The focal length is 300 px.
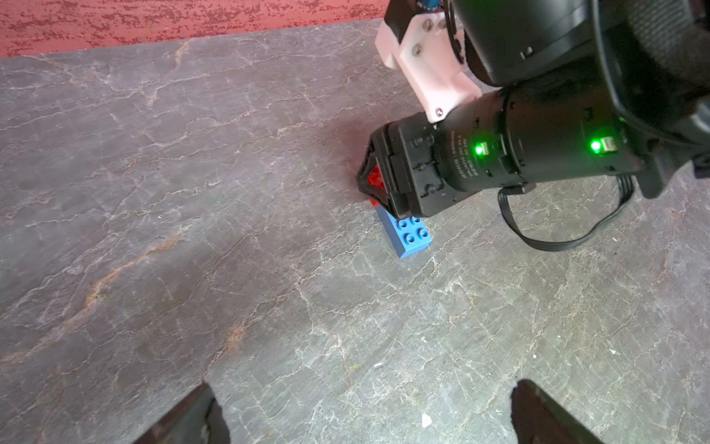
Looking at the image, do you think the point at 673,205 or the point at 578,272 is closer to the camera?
the point at 578,272

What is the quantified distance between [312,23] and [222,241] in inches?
13.39

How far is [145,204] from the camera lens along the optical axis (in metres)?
0.28

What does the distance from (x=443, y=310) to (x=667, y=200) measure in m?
0.41

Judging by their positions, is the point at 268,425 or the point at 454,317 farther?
the point at 454,317

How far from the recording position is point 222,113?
1.124 feet

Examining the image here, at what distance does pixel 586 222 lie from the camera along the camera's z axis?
0.37m

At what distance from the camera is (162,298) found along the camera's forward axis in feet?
0.82

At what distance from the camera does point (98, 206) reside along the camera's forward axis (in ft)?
0.90

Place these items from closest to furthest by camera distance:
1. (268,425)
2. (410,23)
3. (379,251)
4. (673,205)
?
(410,23) < (268,425) < (379,251) < (673,205)

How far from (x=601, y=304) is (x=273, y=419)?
0.35 meters

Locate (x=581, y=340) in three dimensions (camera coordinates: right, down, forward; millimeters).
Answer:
(232, 114, 300)

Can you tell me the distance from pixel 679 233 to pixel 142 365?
2.064ft

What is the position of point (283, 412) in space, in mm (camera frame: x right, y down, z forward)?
(-54, 136, 229)

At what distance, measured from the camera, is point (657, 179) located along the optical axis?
131mm

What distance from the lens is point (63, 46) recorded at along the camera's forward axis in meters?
0.35

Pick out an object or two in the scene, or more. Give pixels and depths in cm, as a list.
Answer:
- blue brick (407, 236): 29.1 cm

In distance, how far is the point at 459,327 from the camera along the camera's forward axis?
11.15 inches
